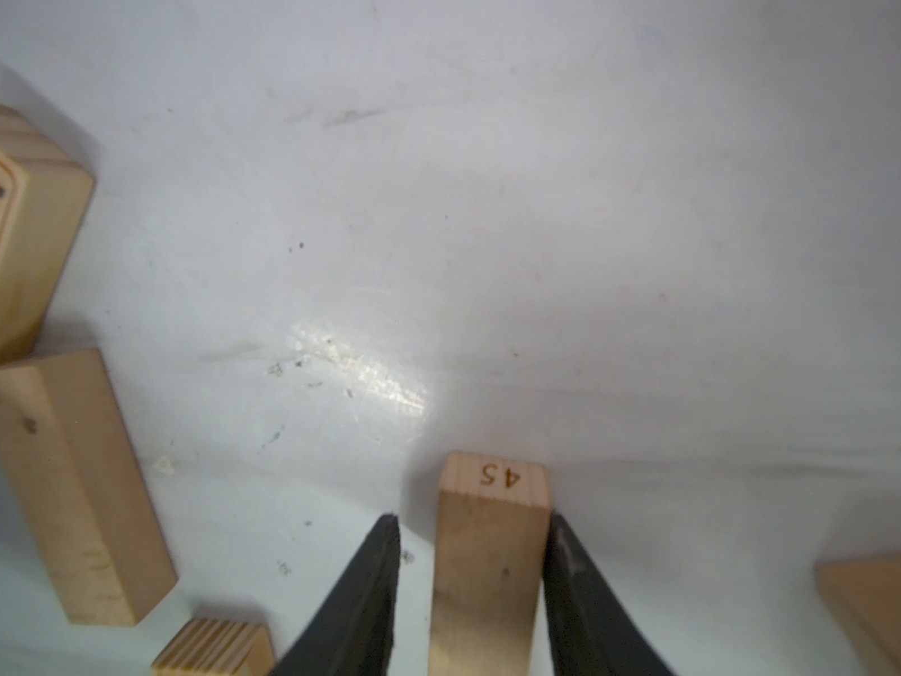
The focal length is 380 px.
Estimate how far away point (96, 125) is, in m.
0.091
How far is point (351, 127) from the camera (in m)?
0.082
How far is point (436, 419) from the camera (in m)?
0.095
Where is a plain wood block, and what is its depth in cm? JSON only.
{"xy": [47, 404], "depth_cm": 9.5}
